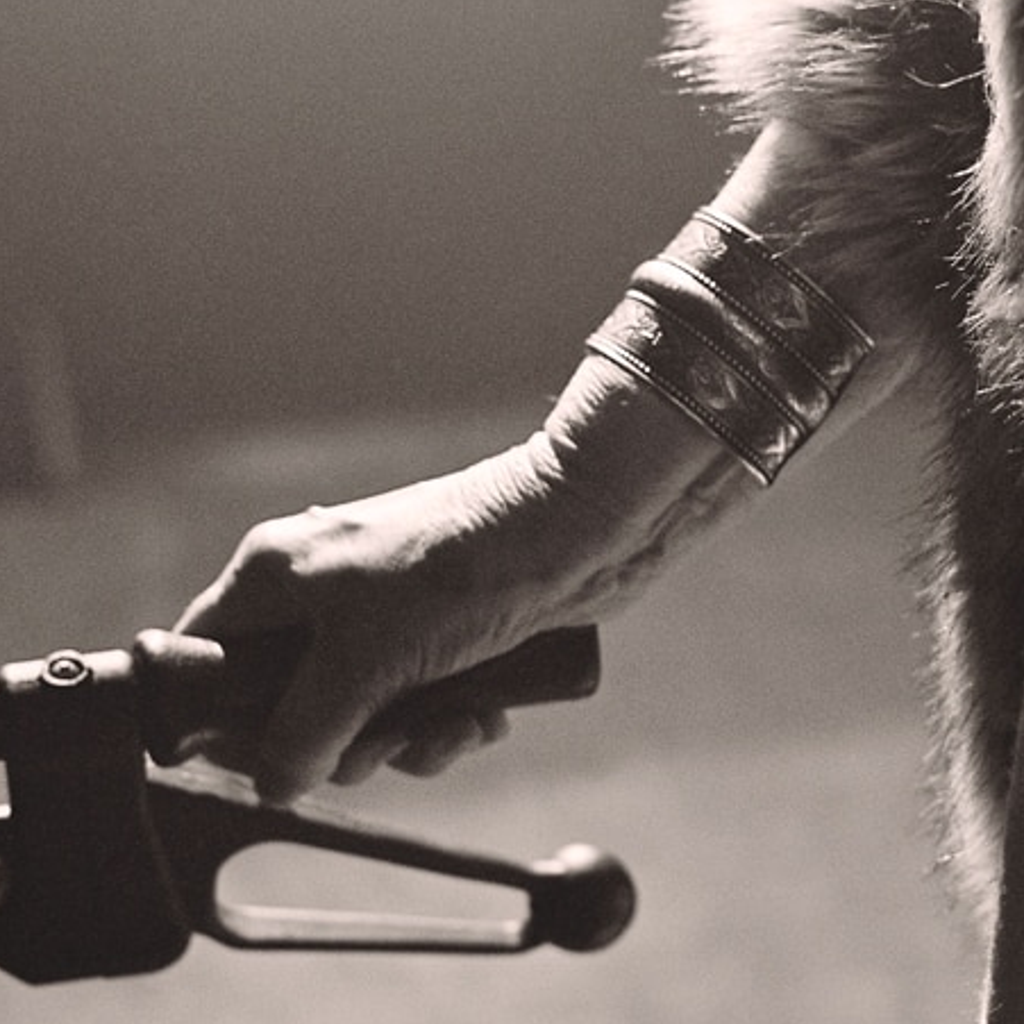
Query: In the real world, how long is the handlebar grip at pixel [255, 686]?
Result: Around 12.0 centimeters
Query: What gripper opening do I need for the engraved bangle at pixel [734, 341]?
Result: Around 6.5 centimeters
